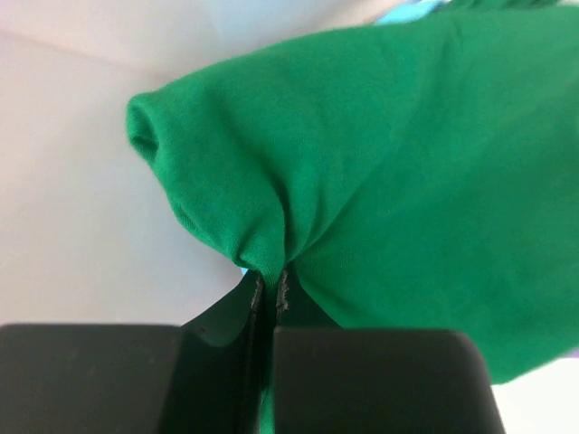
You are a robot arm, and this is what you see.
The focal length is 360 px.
(1) From where this photo was taken, how far away is the spot at pixel (155, 224)?
(1) 29.7 cm
(2) 18.6 cm
Solution: (1) 29.7 cm
(2) Give me the depth of the spot at pixel (544, 205).
(1) 8.9 cm
(2) 18.6 cm
Solution: (2) 18.6 cm
(3) Depth to the spot at pixel (168, 35), please.
(1) 15.6 cm
(2) 26.4 cm
Solution: (2) 26.4 cm
(4) Between the spot at pixel (168, 35) and the spot at pixel (180, 206), how far is it?
(1) 42.4 cm
(2) 20.5 cm
Solution: (2) 20.5 cm
(5) How far apart, point to point, are the spot at pixel (471, 267) and the spot at pixel (175, 191)?
(1) 15.3 cm
(2) 8.0 cm
Solution: (1) 15.3 cm
(6) What depth would a depth sensor at the camera report for the spot at pixel (318, 28)?
(1) 86.3 cm
(2) 29.5 cm
(3) 50.5 cm
Solution: (2) 29.5 cm
(7) Would you say the spot at pixel (175, 191) or the spot at pixel (471, 267) is farther from the camera?
(1) the spot at pixel (471, 267)
(2) the spot at pixel (175, 191)
Solution: (1) the spot at pixel (471, 267)
